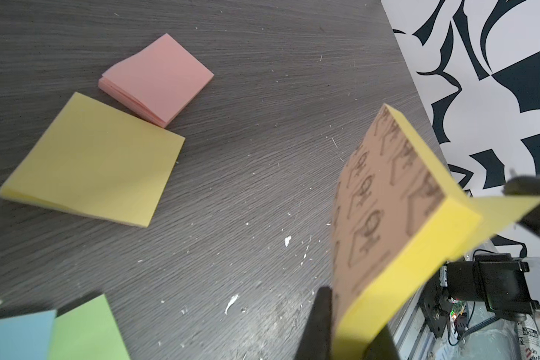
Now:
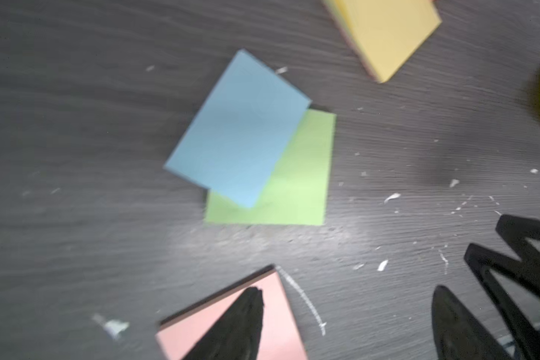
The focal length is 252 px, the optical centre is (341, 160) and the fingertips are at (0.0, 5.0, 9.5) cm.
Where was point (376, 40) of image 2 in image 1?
[115, 198]
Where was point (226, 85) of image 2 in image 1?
out of view
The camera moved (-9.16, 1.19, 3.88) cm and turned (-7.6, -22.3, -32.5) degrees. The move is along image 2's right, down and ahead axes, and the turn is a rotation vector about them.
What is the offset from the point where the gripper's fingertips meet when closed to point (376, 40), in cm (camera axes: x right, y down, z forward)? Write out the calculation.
In image 1: (115, 198)
Lens distortion: small
Without the rotation = (115, 198) rotated by (7.6, 22.3, 32.5) degrees = (265, 83)
Disparity in x = 265 - 376 = -111 px
Pixels from centre = 265 - 341 = -76 px
Depth = (focal length * move right - pixels from centre * move ahead) / disparity = (252 * (-9.16) - (-76) * 3.88) / (-111) = (-2308.32 - (-294.88)) / (-111) = -2013.44 / (-111) = 18.1 cm
Right of the camera ~ 2.6 cm
Down from the camera ~ -8.1 cm
Offset = (right, down, depth) - fingertips = (2.6, -8.1, 18.1) - (0.0, 5.0, 9.5) = (2.6, -13.1, 8.6) cm
Between the fingers? no
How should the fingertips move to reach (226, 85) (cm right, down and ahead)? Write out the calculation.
In image 1: out of view, so can't triangulate
Estimated depth ~ 14.6 cm
Right of the camera ~ -6.7 cm
Down from the camera ~ -4.1 cm
Offset = (right, down, depth) - fingertips = (-6.7, -4.1, 14.6) - (0.0, 5.0, 9.5) = (-6.7, -9.1, 5.1) cm
Between the fingers? no
